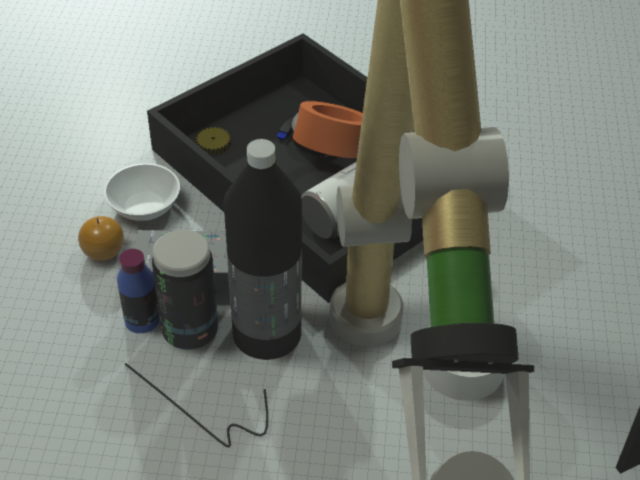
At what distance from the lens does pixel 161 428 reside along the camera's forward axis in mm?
1261

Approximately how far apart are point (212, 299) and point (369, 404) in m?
0.229

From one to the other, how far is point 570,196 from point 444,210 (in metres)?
0.742

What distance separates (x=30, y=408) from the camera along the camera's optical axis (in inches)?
50.30

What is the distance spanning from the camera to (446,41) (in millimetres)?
838

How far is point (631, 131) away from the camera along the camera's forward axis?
165.1cm

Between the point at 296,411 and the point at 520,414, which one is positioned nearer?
the point at 520,414

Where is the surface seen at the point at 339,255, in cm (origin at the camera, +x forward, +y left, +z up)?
(135.7, -2.5, -2.0)

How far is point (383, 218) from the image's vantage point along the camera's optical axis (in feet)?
3.937

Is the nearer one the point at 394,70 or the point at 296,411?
the point at 394,70

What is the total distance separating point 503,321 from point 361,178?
0.349m

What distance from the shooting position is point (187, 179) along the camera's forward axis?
1.557m

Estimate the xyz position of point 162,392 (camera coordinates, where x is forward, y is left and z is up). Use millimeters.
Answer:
(1293, 191, -185)

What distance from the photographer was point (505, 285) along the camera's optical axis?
1.426 meters

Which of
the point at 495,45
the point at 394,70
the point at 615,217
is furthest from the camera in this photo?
the point at 495,45

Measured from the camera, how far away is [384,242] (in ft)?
4.049

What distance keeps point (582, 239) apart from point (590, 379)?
243 millimetres

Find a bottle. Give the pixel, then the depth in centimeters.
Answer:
(137,292), 130.3 centimeters
